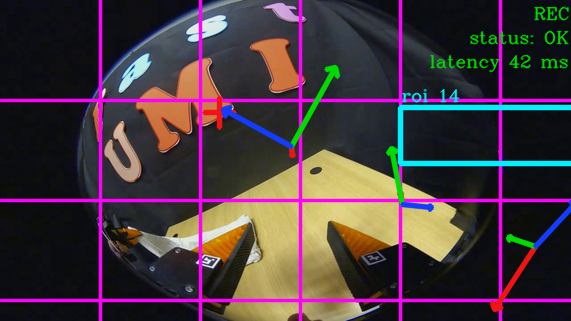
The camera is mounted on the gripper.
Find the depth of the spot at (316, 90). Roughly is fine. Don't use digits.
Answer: Five hundred forty-eight millimetres
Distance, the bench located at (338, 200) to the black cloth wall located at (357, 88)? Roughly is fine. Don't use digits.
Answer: Five hundred sixty-four millimetres
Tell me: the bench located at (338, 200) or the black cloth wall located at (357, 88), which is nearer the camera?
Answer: The bench
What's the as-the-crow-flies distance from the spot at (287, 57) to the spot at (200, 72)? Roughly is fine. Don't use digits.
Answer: Three hundred forty-three millimetres
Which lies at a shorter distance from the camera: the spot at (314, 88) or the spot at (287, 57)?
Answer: The spot at (287, 57)
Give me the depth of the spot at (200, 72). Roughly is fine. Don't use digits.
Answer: Three hundred forty-four millimetres
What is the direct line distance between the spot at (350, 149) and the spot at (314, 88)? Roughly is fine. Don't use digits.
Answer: Four hundred eight millimetres
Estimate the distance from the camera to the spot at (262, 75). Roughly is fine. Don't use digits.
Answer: Four hundred forty-one millimetres
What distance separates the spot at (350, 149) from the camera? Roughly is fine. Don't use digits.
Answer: Seven hundred twenty-five millimetres
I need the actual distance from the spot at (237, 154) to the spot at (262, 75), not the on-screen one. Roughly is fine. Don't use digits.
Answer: Three hundred seventy-six millimetres
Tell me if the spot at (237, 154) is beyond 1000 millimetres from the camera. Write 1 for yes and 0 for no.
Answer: 0
